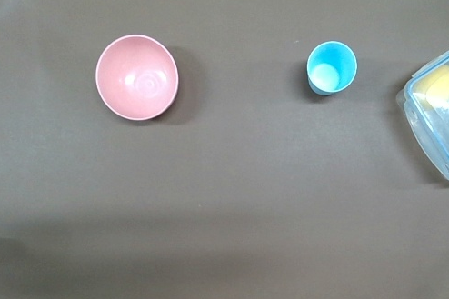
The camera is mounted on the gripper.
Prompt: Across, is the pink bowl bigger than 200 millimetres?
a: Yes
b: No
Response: b

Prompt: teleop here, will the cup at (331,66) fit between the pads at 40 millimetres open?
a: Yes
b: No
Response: b

